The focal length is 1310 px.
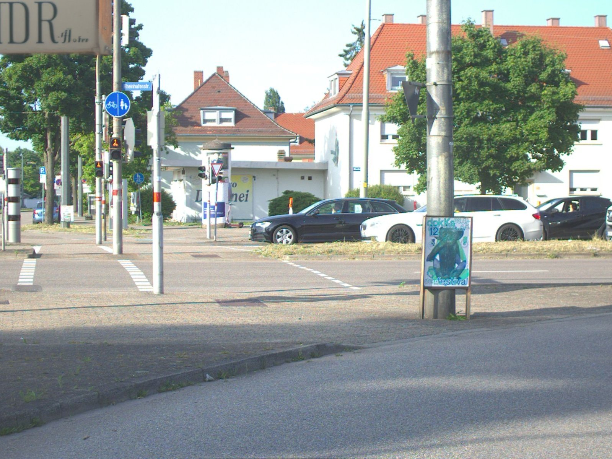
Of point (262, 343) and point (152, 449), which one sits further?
point (262, 343)

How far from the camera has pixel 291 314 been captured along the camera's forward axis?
652 inches

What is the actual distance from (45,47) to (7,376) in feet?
22.4

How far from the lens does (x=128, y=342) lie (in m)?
13.1

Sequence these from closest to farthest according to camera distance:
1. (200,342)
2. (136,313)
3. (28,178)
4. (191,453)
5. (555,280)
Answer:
1. (191,453)
2. (200,342)
3. (136,313)
4. (555,280)
5. (28,178)

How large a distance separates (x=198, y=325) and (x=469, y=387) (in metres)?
5.14

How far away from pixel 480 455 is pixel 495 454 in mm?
116

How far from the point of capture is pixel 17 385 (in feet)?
31.2

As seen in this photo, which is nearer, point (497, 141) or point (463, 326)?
point (463, 326)

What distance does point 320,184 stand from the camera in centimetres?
7715

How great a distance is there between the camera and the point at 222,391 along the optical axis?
10191 mm

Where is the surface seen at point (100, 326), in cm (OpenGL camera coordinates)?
(-236, -110, -1501)

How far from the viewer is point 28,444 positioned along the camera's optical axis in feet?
25.7

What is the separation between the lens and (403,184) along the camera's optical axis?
235 feet

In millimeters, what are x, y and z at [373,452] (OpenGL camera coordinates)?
(405, -1330, -7887)

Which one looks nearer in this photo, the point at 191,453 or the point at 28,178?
the point at 191,453

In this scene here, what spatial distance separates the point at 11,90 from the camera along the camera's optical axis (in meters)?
65.8

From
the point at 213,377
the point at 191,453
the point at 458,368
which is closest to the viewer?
the point at 191,453

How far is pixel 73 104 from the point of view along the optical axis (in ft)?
204

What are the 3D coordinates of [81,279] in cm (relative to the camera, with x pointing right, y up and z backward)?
(-395, -88, -2302)

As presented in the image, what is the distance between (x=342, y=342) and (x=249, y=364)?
264 centimetres

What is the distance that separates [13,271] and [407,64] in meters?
51.4

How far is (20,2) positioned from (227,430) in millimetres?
8925
